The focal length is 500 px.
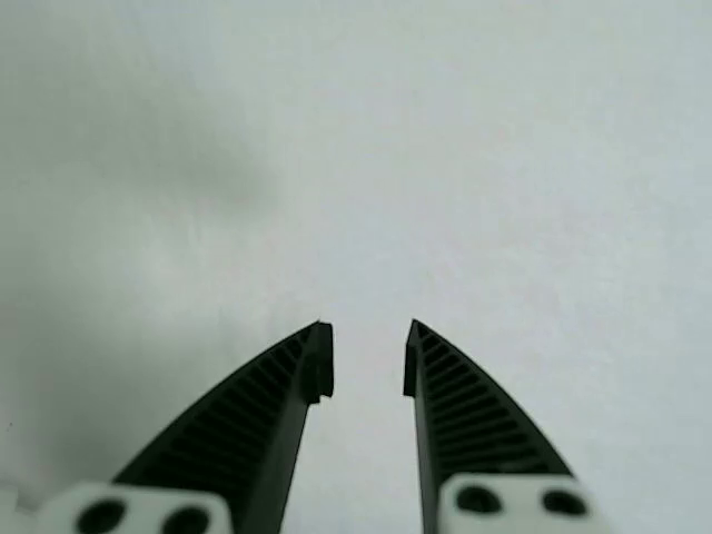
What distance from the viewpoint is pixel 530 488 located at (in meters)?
0.075

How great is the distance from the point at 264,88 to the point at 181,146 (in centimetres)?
3.4

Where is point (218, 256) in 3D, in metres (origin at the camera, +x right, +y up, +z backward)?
(-0.050, 0.004, -0.183)

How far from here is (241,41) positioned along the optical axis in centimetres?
15.5

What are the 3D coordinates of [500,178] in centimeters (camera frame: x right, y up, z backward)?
(5.0, 3.0, -17.2)

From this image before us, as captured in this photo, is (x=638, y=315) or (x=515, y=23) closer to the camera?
(x=515, y=23)

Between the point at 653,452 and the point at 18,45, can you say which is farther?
the point at 653,452

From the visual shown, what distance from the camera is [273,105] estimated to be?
0.162 meters

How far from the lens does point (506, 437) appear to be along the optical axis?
0.292 ft

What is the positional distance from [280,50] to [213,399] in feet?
0.358

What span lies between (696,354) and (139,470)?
8.15 inches

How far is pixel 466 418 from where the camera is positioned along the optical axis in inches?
3.70

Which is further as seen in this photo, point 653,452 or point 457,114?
point 653,452

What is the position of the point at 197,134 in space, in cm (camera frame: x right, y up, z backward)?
(-5.2, 4.4, -16.6)

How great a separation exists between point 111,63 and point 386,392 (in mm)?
153

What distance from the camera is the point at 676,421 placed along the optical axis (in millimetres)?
212

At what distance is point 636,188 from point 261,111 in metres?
0.130

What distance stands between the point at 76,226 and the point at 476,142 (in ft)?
0.465

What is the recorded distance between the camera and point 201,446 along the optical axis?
0.088 m

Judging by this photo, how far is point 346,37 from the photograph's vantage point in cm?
15.5

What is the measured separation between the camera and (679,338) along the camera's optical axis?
0.645ft
